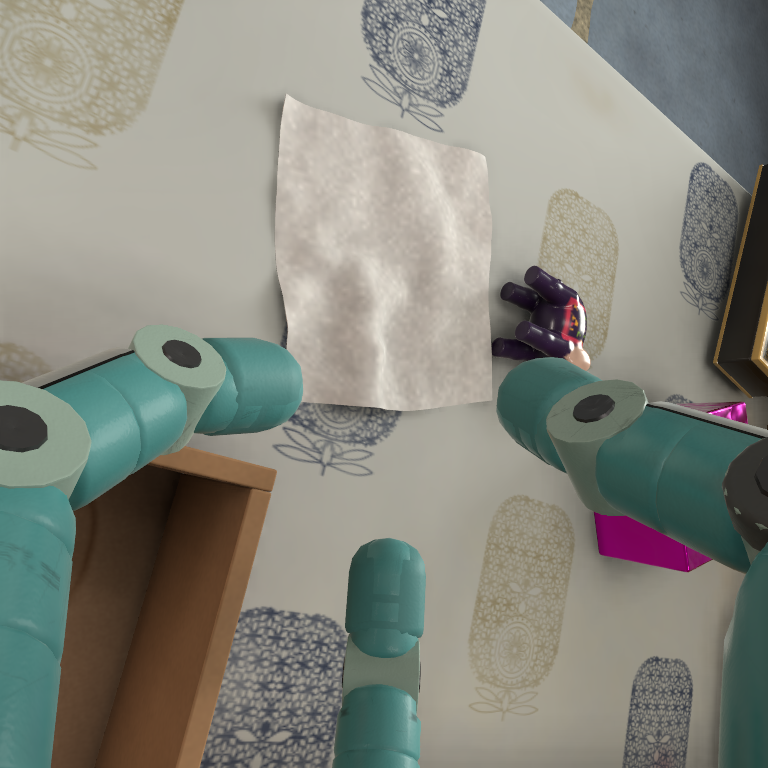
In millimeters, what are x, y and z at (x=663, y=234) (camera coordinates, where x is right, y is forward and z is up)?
(204, 459, 109)

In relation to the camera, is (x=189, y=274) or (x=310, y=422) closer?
(x=189, y=274)

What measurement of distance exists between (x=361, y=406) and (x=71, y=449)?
220 mm

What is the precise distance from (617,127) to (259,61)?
0.266 meters

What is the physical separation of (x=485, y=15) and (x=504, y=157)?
0.274 ft

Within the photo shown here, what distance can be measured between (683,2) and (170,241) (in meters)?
2.195

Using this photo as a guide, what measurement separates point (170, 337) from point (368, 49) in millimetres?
270

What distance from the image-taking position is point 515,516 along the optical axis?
14.16 inches

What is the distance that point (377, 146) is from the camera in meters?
0.319

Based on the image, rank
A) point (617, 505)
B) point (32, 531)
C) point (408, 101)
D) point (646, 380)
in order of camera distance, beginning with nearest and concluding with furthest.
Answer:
point (32, 531) < point (617, 505) < point (408, 101) < point (646, 380)

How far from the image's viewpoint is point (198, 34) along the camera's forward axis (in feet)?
0.888

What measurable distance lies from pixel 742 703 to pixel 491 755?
1.091 ft

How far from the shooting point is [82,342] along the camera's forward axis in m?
0.238

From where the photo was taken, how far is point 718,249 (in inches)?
19.71

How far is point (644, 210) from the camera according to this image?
1.467 feet

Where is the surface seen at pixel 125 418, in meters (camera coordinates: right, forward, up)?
(-0.036, 0.087, -0.005)

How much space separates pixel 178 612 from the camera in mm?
206

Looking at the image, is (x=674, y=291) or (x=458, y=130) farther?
(x=674, y=291)

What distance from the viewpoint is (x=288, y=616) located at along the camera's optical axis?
0.915 ft

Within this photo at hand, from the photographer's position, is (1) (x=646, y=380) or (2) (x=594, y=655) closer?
(2) (x=594, y=655)

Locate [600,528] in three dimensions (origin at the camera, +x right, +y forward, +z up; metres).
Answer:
(0.136, 0.394, -0.090)

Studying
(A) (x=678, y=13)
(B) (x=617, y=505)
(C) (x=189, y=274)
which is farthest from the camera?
(A) (x=678, y=13)

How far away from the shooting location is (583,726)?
382 millimetres
